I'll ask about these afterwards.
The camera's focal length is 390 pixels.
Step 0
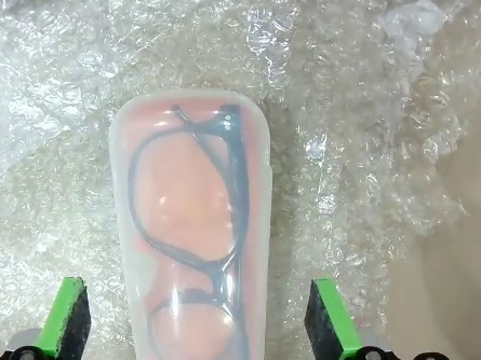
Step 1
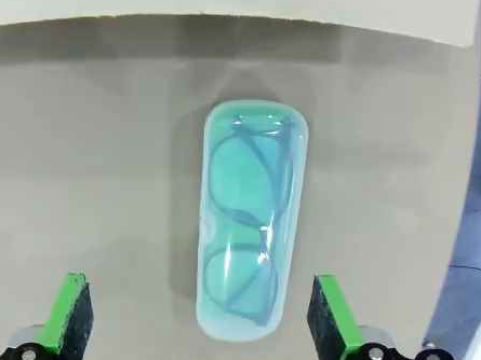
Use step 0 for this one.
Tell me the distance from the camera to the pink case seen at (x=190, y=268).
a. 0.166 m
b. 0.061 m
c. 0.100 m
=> a
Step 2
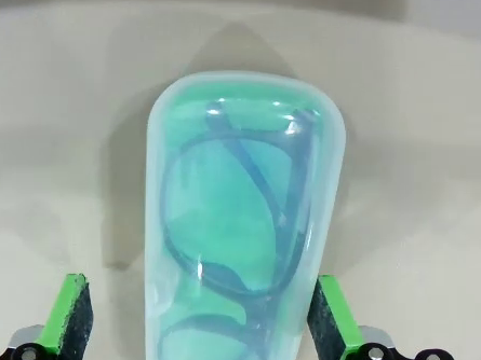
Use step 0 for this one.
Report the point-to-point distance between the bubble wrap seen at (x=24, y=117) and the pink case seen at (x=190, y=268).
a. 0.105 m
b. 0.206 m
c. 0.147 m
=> a
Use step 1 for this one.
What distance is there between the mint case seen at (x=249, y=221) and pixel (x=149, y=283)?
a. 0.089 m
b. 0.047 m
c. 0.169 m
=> a
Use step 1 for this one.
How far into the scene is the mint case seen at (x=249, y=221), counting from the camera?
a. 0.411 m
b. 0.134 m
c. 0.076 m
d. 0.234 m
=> d
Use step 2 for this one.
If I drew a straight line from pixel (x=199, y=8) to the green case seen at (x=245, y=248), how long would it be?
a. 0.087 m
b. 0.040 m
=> a
